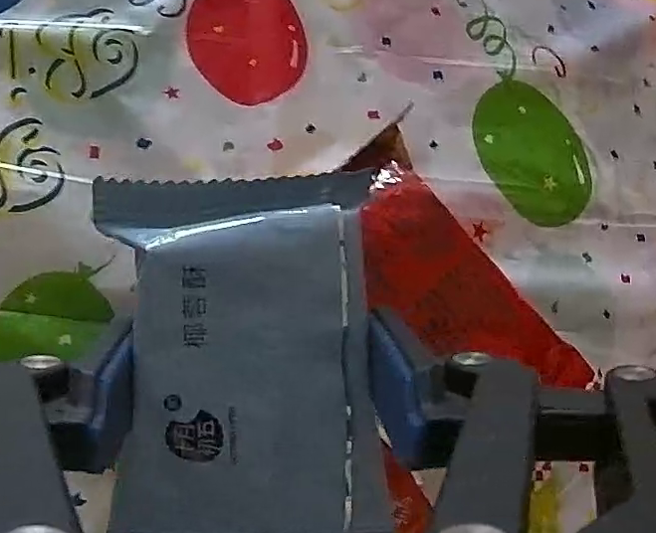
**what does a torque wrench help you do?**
it lets you tighten a bolt or nut to a specific torque.

**depth of the grey-blue snack packet at <245, 352>
Tell me briefly.**
Depth: 13.6 centimeters.

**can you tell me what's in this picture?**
a gripper's two jaws are on either side of a grey-blue packet, with a red packet behind it on a party-themed sheet printed with balloons and confetti.

**Work out how far the grey-blue snack packet at <245, 352> is from the red snack packet at <449, 282>. Tell me briefly.**
Looks like 6.7 centimeters.

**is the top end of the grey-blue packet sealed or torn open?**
its top end is still sealed.

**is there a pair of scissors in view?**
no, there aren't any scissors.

